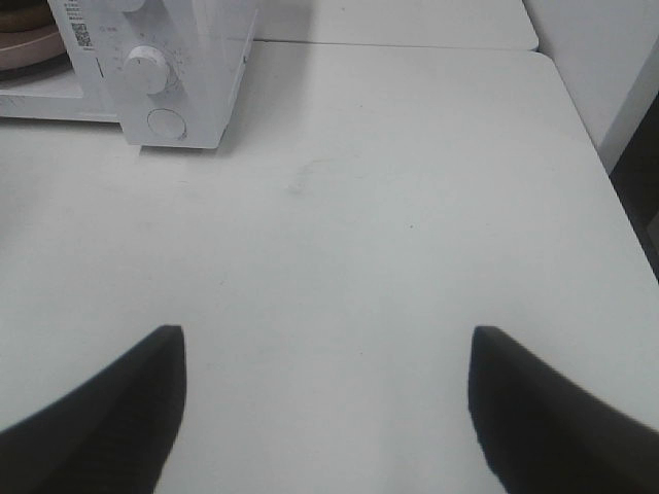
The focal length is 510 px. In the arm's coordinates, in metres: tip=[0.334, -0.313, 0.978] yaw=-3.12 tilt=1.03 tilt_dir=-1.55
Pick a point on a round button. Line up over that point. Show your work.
Round button: pixel (166, 122)
Going straight down, the gripper lands: below the image
Error right in the image ≈ -0.148 m
Error up in the image ≈ 0.336 m
Image right, in the arm's axes = (cos(yaw), sin(yaw)) = (cos(-3.12), sin(-3.12)) = (-1.000, -0.022)
Image up, in the arm's axes = (-sin(yaw), cos(yaw)) = (0.022, -1.000)
Move = error right · image right + error up · image up = -0.148 · (-1.000, -0.022) + 0.336 · (0.022, -1.000) = (0.155, -0.333) m
Goal = tip + move = (0.334, -0.313) + (0.155, -0.333) = (0.489, -0.646) m
Distance to move = √(0.155² + (-0.333)²) = 0.367 m
Lined up to begin with (within 0.02 m)? 0.367 ≥ 0.02, so no
